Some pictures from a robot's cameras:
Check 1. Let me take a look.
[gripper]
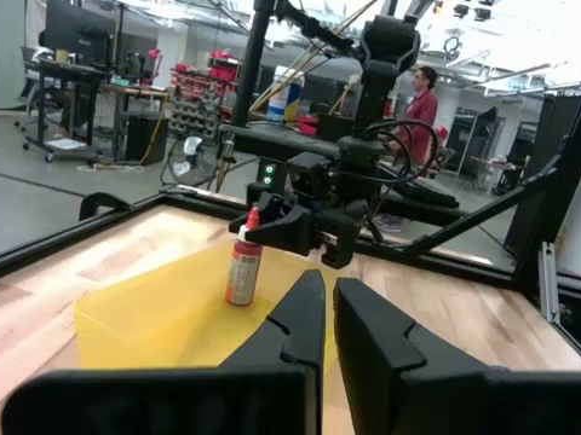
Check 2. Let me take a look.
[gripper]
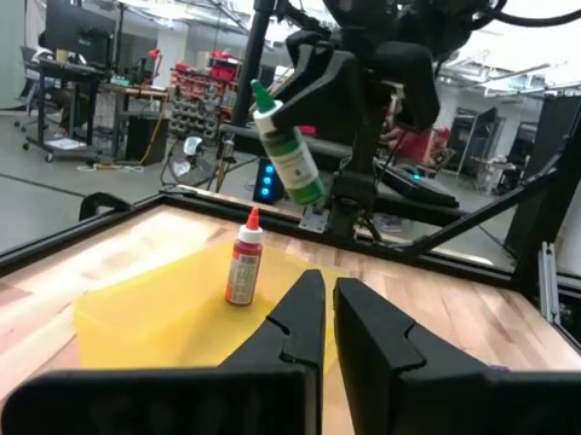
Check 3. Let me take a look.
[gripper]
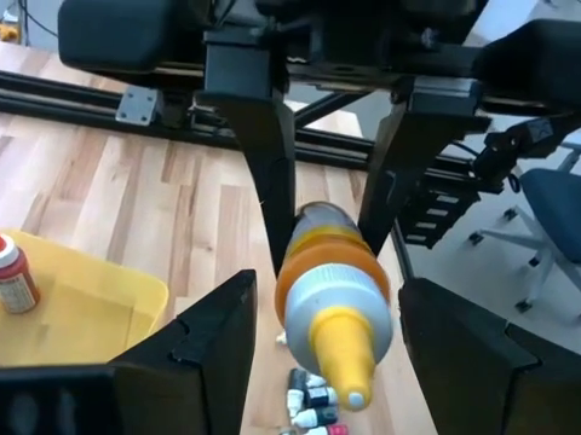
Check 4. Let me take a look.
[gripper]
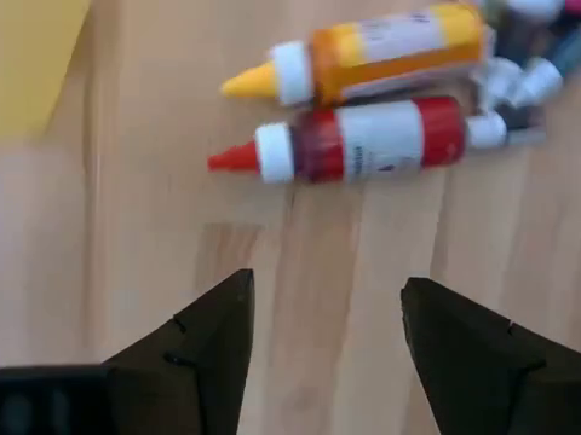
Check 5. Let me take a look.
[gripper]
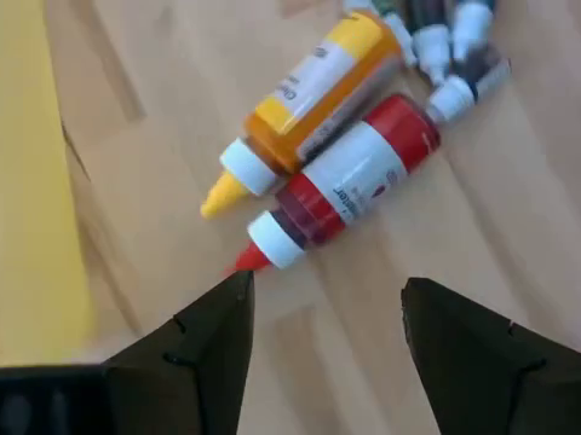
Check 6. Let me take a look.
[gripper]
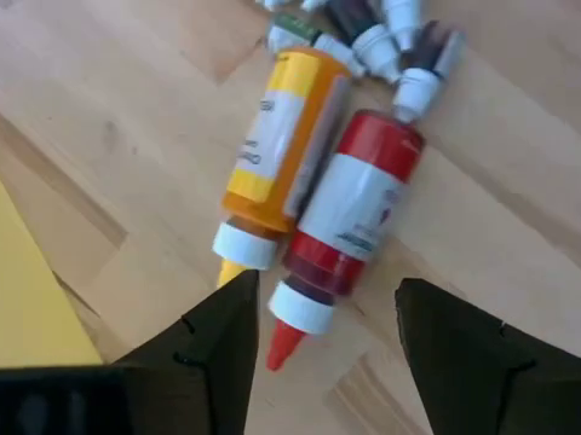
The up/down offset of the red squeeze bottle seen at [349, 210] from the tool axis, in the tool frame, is 0.5cm up.
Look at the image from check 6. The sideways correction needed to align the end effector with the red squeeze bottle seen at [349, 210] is 1.0cm to the right.
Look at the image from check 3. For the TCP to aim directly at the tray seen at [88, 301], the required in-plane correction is 24.2cm to the left and 17.5cm down.
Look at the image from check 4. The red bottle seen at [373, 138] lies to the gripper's right.
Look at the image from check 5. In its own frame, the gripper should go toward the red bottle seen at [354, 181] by 1.4cm to the right and 1.2cm up.
